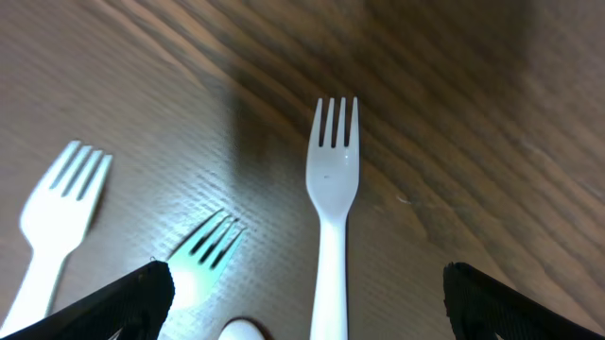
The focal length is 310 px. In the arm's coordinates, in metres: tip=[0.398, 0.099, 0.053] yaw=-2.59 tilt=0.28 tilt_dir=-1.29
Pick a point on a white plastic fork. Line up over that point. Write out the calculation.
White plastic fork: pixel (61, 201)
Going straight down, the gripper lands at: (293, 214)
Offset right in the picture ≈ -0.112 m
Offset up in the picture ≈ 0.008 m
Picture right, in the arm's axes = (cos(yaw), sin(yaw)) = (cos(-2.59), sin(-2.59)) = (-0.852, -0.524)
Picture up, in the arm's axes = (-sin(yaw), cos(yaw)) = (0.524, -0.852)
Move = offset right · picture right + offset up · picture up = -0.112 · (-0.852, -0.524) + 0.008 · (0.524, -0.852) = (0.100, 0.052) m
Target = tip + move = (0.398, 0.099) + (0.100, 0.052) = (0.498, 0.151) m
Distance to move = √(0.100² + 0.052²) = 0.113 m
Already lined up (within 0.02 m)? 0.113 ≥ 0.02, so no
